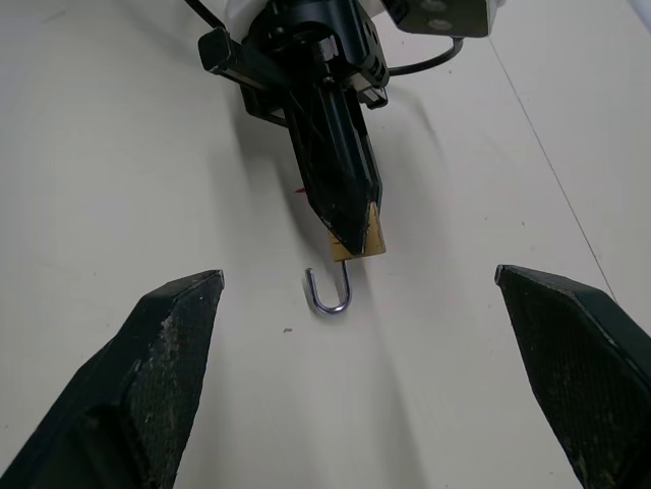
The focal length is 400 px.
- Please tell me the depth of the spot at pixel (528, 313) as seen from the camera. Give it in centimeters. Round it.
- About 9 cm.
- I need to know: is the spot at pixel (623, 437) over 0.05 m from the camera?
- Yes.
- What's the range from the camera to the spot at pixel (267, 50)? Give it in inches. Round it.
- About 6 in.
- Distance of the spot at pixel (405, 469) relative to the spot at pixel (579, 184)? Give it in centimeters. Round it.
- About 25 cm.
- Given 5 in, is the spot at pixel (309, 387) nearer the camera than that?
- No.
